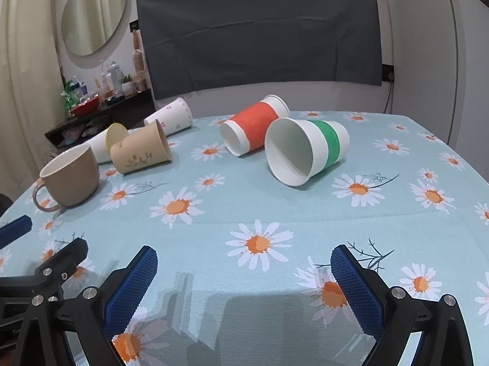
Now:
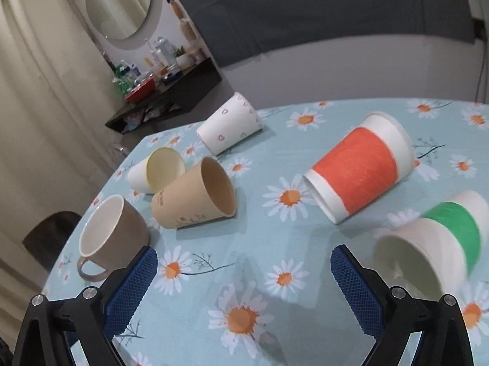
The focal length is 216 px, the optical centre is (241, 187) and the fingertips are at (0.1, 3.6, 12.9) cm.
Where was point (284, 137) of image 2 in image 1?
[207, 129]
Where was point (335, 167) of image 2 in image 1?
[243, 117]
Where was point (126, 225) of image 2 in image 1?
[85, 164]
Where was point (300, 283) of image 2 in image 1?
[220, 182]
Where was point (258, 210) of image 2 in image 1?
[187, 158]
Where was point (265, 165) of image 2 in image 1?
[192, 141]
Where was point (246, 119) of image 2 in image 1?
[182, 114]
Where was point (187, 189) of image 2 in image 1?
[144, 135]
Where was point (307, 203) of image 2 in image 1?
[222, 152]
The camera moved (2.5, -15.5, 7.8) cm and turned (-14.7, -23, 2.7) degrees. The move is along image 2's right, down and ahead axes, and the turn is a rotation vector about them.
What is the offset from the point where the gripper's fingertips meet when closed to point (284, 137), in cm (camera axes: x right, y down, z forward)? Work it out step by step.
Match in image 1: (207, 129)
Lens distortion: small
Without the rotation = (207, 129) rotated by (14.7, 23, -2.7) degrees = (292, 61)
Disparity in y = 61 − 137 = -76 px
Pixels from centre = 61 − 187 = -126 px
Depth = (focal length × move down − pixels from centre × move ahead) / disparity = (216 × (-15.5) − (-126) × 7.8) / (-76) = (-3348 − (-982.8)) / (-76) = -2365.2 / (-76) = 31.1 cm
Right of the camera ≈ 6.4 cm
Down from the camera ≈ -7.4 cm
From the fingertips = (right, down, depth) − fingertips = (6.4, -7.4, 31.1) − (0.1, 3.6, 12.9) = (6.3, -11.0, 18.2) cm
Between the fingers? no
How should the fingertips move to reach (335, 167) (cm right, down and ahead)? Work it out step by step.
Match in image 1: (243, 117)
Lens distortion: small
Without the rotation = (243, 117) rotated by (14.7, 23, -2.7) degrees = (337, 35)
Disparity in y = 35 − 167 = -132 px
Pixels from centre = 35 − 187 = -152 px
Depth = (focal length × move down − pixels from centre × move ahead) / disparity = (216 × (-15.5) − (-152) × 7.8) / (-132) = (-3348 − (-1185.6)) / (-132) = -2162.4 / (-132) = 16.4 cm
Right of the camera ≈ 7.7 cm
Down from the camera ≈ -1.6 cm
From the fingertips = (right, down, depth) − fingertips = (7.7, -1.6, 16.4) − (0.1, 3.6, 12.9) = (7.6, -5.2, 3.5) cm
Between the fingers? no
